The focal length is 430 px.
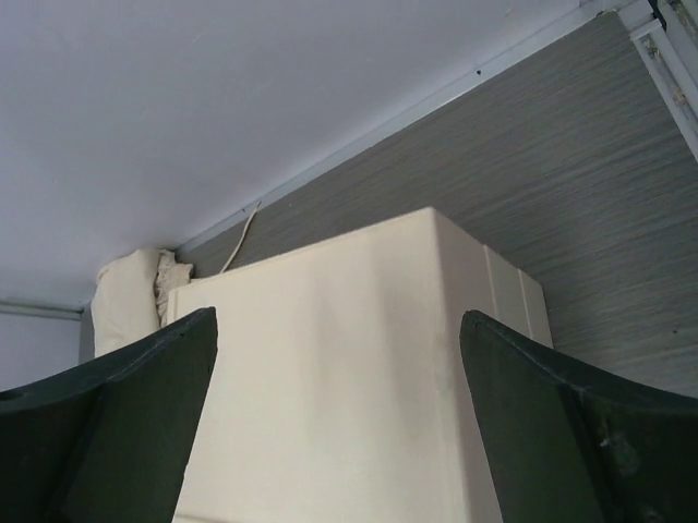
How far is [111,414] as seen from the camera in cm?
8.2

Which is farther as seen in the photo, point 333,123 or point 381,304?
point 333,123

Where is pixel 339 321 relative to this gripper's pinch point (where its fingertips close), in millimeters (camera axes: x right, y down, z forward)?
(0, 13, 86)

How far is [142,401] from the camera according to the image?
94 millimetres

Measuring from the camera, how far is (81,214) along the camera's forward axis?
0.663 metres

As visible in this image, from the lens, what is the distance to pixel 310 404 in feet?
0.776

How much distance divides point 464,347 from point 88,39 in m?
0.449

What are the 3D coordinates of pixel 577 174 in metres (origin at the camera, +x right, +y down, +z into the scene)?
(0.222, -0.087, 0.403)

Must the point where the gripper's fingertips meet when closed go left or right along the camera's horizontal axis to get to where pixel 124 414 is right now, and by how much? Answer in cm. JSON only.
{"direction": "left", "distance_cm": 4.3}

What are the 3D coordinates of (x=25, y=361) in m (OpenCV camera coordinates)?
(-0.683, 0.204, 0.911)

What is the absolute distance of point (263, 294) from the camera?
10.87 inches

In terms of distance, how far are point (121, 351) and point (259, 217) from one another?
1.901 feet

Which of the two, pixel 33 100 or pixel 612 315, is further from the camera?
pixel 33 100

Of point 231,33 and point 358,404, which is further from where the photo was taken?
point 231,33

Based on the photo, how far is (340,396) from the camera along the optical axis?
0.226 m

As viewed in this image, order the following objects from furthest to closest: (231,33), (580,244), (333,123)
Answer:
1. (333,123)
2. (231,33)
3. (580,244)

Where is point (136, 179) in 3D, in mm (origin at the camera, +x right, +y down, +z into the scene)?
(-293, -124, 605)

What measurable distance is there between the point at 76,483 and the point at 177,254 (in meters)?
0.780

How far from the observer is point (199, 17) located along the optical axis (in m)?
0.396

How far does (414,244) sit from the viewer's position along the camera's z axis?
0.217m

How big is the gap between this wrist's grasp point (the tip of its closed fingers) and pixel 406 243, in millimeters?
83

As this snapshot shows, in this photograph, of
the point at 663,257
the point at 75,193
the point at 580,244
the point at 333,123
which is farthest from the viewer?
the point at 75,193

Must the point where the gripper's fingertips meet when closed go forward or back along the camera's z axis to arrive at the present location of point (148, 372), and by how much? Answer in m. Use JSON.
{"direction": "back", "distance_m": 0.052}

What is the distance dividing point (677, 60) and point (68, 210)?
0.781 meters

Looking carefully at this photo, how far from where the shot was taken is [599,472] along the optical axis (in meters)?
0.068

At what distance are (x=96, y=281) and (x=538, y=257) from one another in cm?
86.3

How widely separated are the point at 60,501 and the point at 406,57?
1.656 ft
